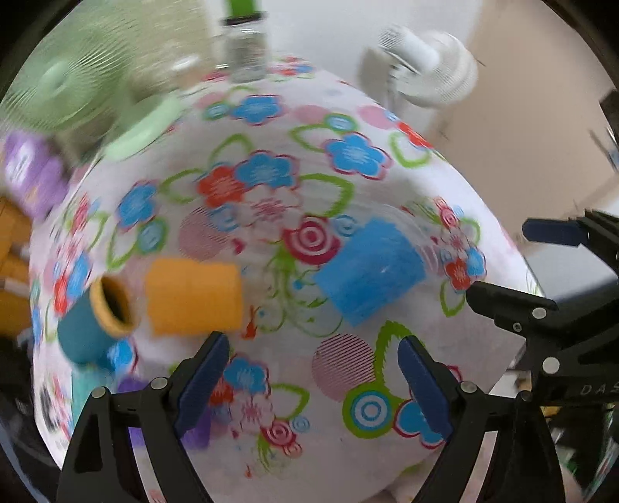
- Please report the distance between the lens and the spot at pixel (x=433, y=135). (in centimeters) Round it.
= 107
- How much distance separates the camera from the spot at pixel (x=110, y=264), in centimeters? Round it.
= 21
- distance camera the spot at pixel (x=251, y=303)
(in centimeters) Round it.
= 21
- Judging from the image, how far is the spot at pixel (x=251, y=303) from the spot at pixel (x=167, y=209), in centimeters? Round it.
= 16
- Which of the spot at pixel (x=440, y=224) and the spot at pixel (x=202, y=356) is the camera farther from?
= spot at pixel (x=440, y=224)
